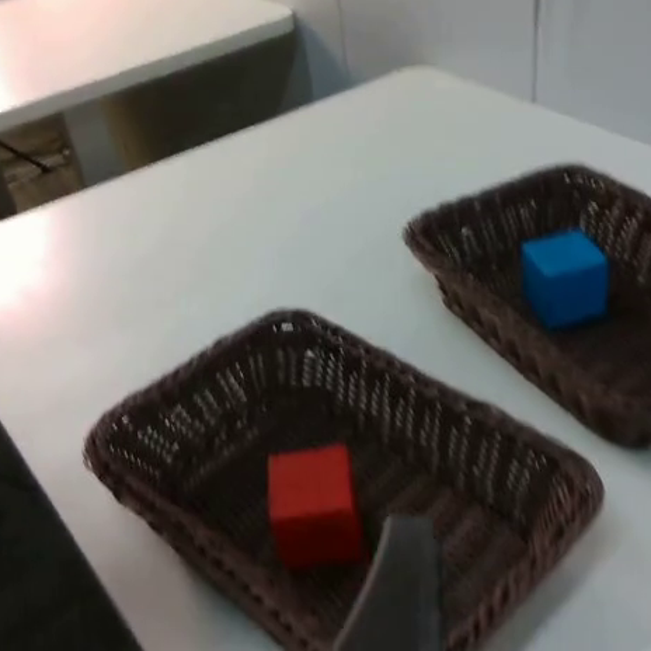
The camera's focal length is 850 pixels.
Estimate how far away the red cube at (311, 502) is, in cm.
49.6
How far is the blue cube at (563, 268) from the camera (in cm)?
66.3
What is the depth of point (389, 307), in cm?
73.4
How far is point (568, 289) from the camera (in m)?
0.644
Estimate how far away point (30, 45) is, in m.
1.355
